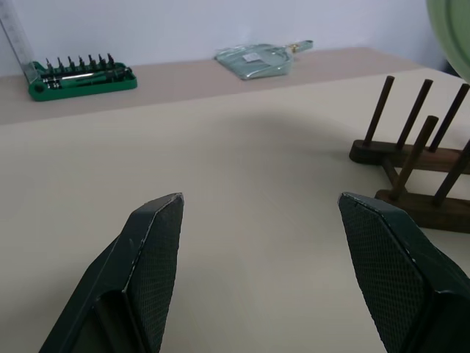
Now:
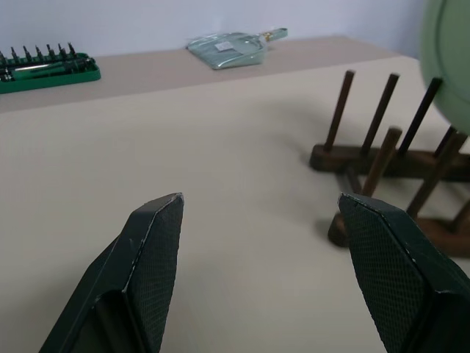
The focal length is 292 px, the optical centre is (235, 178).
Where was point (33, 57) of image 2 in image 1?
[76, 67]
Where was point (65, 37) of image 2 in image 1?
[105, 48]
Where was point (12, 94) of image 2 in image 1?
[59, 101]
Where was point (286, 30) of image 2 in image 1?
[311, 42]
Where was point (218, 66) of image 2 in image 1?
[246, 76]
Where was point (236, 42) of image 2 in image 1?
[263, 53]
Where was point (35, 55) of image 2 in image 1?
[78, 65]
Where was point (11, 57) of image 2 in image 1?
[57, 67]
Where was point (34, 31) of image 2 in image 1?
[78, 43]
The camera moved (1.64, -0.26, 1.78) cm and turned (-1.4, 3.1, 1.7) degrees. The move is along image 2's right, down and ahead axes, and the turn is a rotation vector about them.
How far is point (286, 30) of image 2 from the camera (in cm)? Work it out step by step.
Same point in image 1: (311, 42)
Lens distortion: small
Without the rotation = (311, 42) rotated by (1.4, -3.1, -1.7) degrees = (291, 33)
Parallax in x = 291 - 286 = 5 px, too small to triangulate
Depth: about 59.9 cm
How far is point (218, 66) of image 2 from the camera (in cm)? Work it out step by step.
Same point in image 1: (246, 76)
Lens distortion: small
Without the rotation = (246, 76) rotated by (1.4, -3.1, -1.7) degrees = (227, 68)
Parallax in x = 227 - 218 = 9 px, too small to triangulate
Depth: about 50.6 cm
